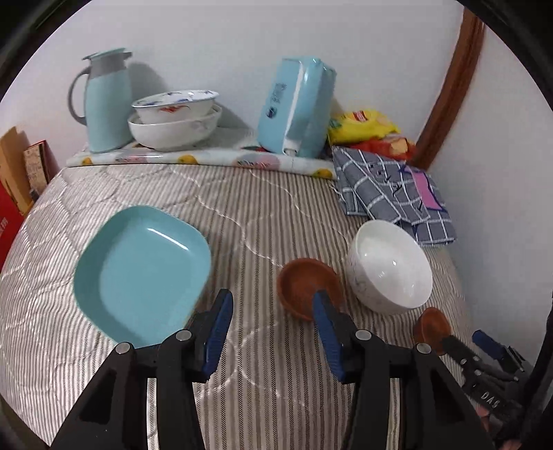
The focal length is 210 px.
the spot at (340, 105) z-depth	44 cm.
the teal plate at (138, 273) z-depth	19 cm.
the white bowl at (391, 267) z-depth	26 cm.
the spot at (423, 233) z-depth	34 cm.
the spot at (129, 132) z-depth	36 cm.
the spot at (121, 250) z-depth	20 cm.
